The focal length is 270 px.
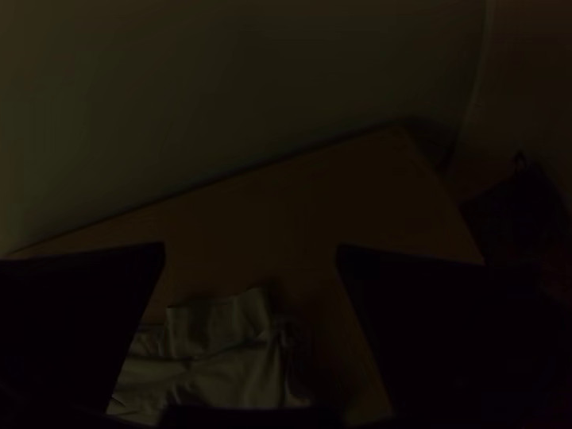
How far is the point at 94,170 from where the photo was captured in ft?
1.381

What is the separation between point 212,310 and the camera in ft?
1.232

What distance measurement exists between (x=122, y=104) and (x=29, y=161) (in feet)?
0.853

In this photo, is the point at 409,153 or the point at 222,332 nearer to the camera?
the point at 222,332

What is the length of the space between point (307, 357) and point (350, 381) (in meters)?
0.068

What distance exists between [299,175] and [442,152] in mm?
499

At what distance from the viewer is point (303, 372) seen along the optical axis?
31.6 cm

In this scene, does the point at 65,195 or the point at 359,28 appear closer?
the point at 359,28

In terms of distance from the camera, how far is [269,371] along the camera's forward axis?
1.044 feet

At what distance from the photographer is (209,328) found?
0.362m

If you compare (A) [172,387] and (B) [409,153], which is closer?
(A) [172,387]

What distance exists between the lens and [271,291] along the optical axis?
1.239 feet

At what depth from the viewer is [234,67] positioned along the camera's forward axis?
13.52 inches

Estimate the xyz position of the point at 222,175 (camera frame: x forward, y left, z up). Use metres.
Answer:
(0.521, 0.125, 0.076)

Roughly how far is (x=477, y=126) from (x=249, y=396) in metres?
0.834

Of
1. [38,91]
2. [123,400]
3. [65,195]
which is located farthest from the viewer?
[65,195]

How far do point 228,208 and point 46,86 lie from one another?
0.370 m

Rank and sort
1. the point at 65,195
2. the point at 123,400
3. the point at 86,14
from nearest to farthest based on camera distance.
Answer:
the point at 86,14
the point at 123,400
the point at 65,195

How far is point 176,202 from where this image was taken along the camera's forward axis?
488mm

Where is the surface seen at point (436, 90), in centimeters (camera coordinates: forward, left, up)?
(48.2, -33.6, 25.1)

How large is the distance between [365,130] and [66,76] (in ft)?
1.787

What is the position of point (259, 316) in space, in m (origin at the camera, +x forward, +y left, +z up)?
(0.361, 0.034, -0.143)

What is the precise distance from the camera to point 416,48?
15.13 inches
